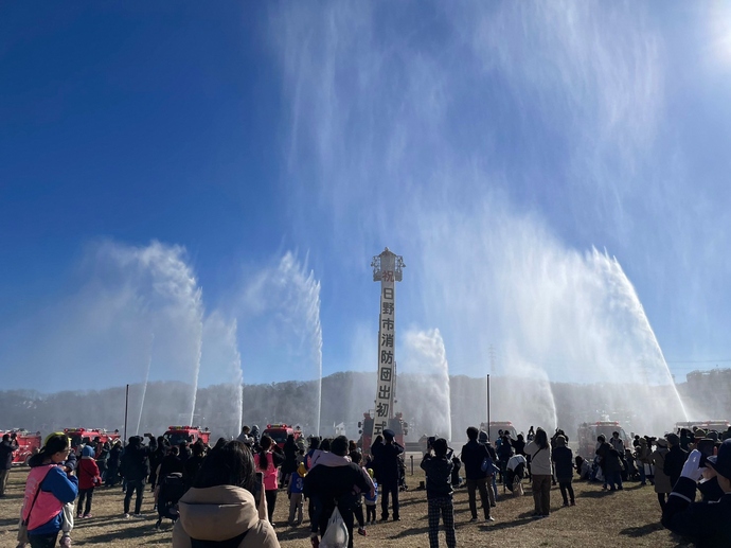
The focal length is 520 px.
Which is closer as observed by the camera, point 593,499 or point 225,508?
point 225,508

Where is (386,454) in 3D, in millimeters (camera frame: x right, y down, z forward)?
(498, 4345, 12555)

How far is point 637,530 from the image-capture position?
38.7ft

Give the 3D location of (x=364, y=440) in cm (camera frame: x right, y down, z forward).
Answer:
(-4, 1149, 3594)

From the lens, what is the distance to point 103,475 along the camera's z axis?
24.5 m

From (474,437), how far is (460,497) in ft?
24.2

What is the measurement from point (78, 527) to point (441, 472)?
9679mm

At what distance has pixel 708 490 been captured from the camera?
3600 mm

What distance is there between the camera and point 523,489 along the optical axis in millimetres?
20391

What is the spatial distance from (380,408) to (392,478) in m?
20.4

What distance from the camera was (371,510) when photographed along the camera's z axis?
1327 cm

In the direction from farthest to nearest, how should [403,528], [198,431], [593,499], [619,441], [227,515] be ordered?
[198,431] > [619,441] > [593,499] > [403,528] > [227,515]

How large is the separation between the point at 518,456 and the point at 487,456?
5209 mm

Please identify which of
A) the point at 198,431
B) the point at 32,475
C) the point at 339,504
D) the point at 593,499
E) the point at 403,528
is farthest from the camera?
the point at 198,431

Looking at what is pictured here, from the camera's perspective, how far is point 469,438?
12.3 metres

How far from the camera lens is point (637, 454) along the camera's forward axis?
20781 mm

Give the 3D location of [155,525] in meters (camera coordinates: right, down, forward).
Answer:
(-5.27, 6.29, 13.03)

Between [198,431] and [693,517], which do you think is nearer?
[693,517]

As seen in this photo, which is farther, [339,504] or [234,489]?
[339,504]

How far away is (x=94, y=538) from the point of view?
11.5 meters

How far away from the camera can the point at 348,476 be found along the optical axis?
696 cm

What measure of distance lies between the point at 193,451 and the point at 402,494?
12.6m

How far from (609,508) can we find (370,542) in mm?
7838
